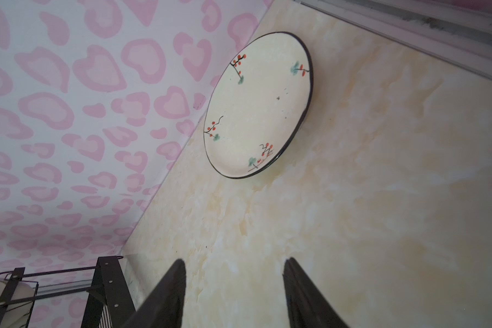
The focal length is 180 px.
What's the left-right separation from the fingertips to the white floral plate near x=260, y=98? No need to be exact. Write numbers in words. right: four centimetres
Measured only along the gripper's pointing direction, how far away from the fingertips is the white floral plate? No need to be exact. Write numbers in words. twenty-two centimetres
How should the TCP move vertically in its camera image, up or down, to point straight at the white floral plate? up
